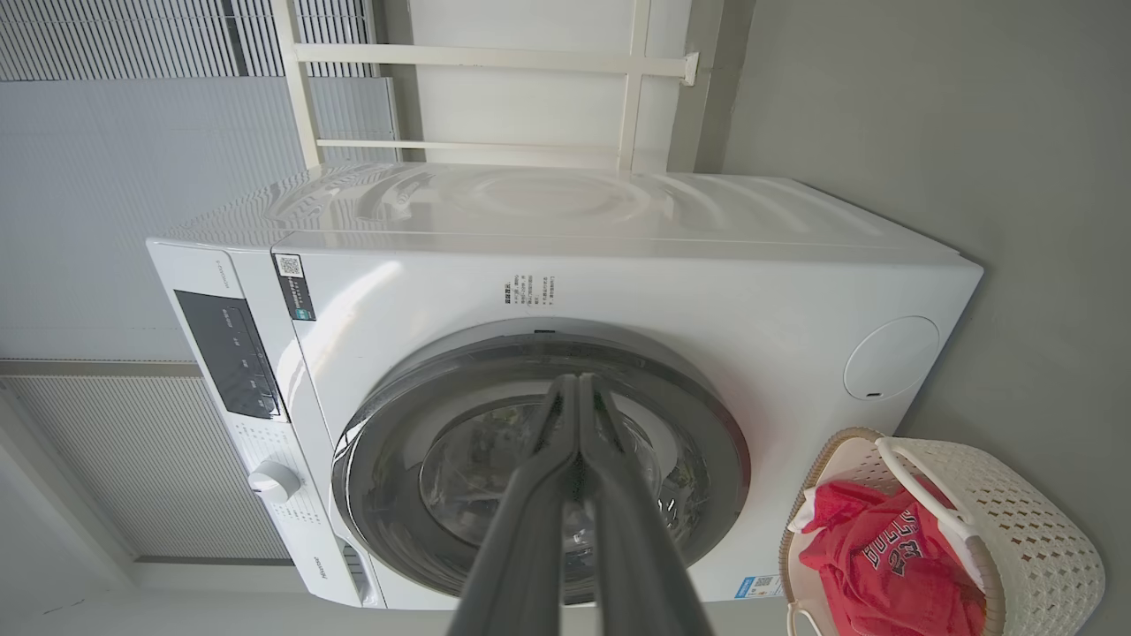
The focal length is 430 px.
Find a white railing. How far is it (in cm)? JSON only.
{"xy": [633, 64], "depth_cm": 91.8}
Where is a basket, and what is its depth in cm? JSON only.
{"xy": [1038, 564], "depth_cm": 28.3}
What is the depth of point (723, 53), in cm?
84.4
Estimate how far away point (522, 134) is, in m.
1.026
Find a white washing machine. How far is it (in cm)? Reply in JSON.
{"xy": [394, 292], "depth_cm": 37.5}
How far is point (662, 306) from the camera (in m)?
0.389
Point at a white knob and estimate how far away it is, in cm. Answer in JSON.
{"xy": [272, 482], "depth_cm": 48.7}
